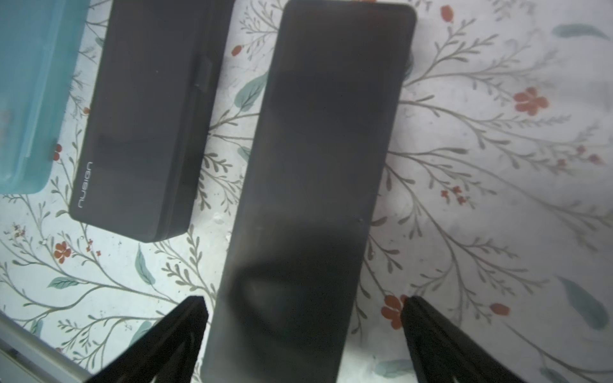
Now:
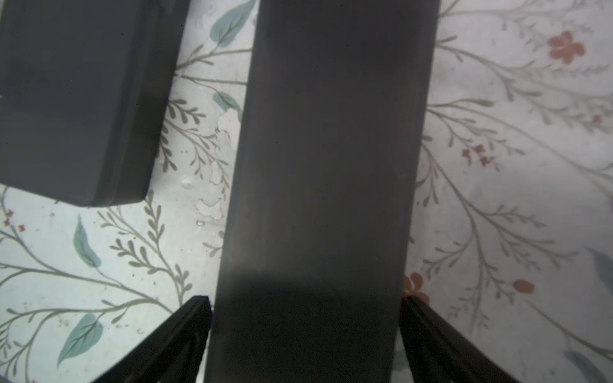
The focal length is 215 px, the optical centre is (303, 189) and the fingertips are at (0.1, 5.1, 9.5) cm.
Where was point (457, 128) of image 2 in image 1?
[436, 172]
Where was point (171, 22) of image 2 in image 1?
[206, 98]
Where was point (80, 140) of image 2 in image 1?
[145, 194]
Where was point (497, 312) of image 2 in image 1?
[477, 331]
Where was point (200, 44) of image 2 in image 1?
[227, 110]
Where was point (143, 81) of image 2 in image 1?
[187, 146]
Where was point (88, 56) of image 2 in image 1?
[151, 131]
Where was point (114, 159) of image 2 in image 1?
[168, 206]
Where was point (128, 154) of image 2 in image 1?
[177, 201]
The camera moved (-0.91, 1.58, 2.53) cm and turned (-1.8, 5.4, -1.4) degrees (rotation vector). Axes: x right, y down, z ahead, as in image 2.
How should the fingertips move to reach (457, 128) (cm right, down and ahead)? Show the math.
In image 1: (436, 172)
Lens distortion: small
With the camera's turn undone = (436, 172) rotated by (1.8, -5.4, 1.4) degrees = (410, 169)
Parallax in x = 410 − 457 = -47 px
Pixels from centre = 410 − 303 = 107 px
Depth = (focal length × move right − pixels from centre × move ahead) / parallax = (215 × (-0.91) − 107 × 2.53) / (-47) = (-195.65 − 270.71) / (-47) = -466.36 / (-47) = 9.9 cm
Right of the camera ≈ 7.2 cm
Down from the camera ≈ -2.6 cm
From the fingertips = (right, down, depth) − fingertips = (7.2, -2.6, 9.9) − (0.1, 5.1, 9.5) = (7.1, -7.7, 0.4) cm
Between the fingers? no
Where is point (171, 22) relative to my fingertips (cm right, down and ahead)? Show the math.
In image 1: (206, 98)
Lens distortion: small
With the camera's turn undone = (206, 98) rotated by (1.8, -5.4, 1.4) degrees = (181, 82)
Parallax in y = 82 − 22 = 60 px
Pixels from centre = 82 − 189 = -107 px
Depth = (focal length × move down − pixels from centre × move ahead) / parallax = (215 × 1.58 − (-107) × 2.53) / 60 = (339.7 − (-270.71)) / 60 = 610.41 / 60 = 10.2 cm
Right of the camera ≈ -6.3 cm
Down from the camera ≈ -7.4 cm
From the fingertips = (right, down, depth) − fingertips = (-6.3, -7.4, 10.2) − (0.1, 5.1, 9.5) = (-6.4, -12.5, 0.7) cm
Between the fingers? no
